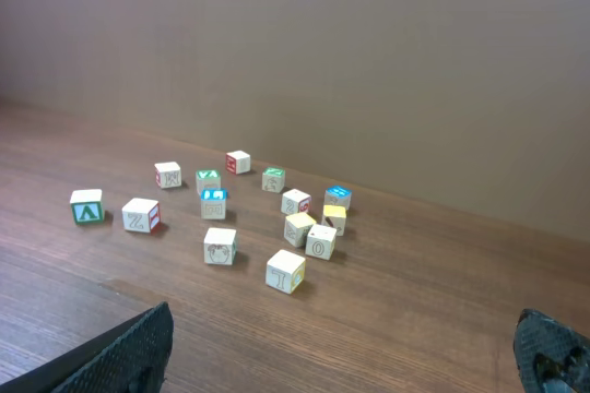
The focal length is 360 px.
Is the cream oval-marked cube near (x=283, y=276) thinner than 2.6 cm in width?

No

So the gripper opens to 1.9 cm. Is the small wooden cube near (x=220, y=239) narrow enough for it?

No

